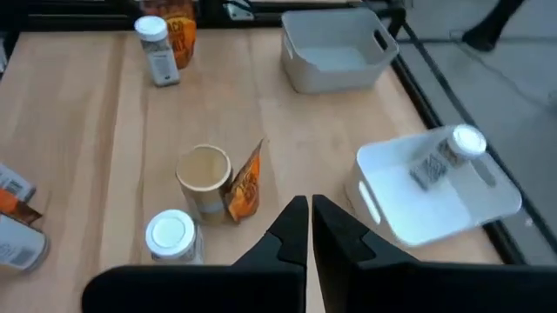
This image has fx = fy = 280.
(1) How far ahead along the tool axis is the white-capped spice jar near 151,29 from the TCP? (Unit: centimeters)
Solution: About 35.7 centimeters.
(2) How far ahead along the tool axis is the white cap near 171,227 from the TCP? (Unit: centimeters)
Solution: About 13.2 centimeters.
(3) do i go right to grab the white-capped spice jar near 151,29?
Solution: no
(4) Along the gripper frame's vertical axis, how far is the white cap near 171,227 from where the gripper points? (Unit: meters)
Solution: The gripper should go 0.100 meters down.
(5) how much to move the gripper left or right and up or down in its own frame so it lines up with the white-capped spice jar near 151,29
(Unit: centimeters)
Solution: Move 20.1 centimeters left and 8.9 centimeters up.
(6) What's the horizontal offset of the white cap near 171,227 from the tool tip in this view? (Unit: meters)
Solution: Close to 0.115 meters left.
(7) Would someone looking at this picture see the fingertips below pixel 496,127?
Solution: Yes.
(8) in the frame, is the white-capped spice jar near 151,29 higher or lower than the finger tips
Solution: The white-capped spice jar near 151,29 is higher in the frame.
